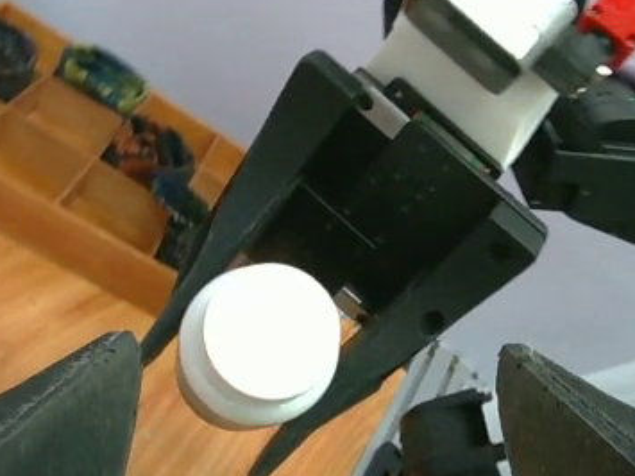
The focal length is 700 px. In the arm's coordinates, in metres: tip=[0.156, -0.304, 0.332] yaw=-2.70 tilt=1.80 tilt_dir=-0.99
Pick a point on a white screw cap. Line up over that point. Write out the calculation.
White screw cap: at (262, 333)
Spot straight below the gripper: below the image
Gap right in the image ~ 0.000 m
Gap up in the image ~ 0.035 m
Image right, in the arm's axes = (cos(yaw), sin(yaw)) = (cos(-2.70), sin(-2.70)) = (-0.904, -0.427)
Image up, in the arm's axes = (-sin(yaw), cos(yaw)) = (0.427, -0.904)
Move = gap right * image right + gap up * image up = 0.000 * (-0.904, -0.427) + 0.035 * (0.427, -0.904) = (0.015, -0.032) m
Goal = tip + move = (0.156, -0.304) + (0.015, -0.032) = (0.171, -0.336) m
Distance to move = sqrt(0.015**2 + (-0.032)**2) = 0.035 m
Lined up before the move (within 0.02 m)? 0.035 >= 0.02, so no
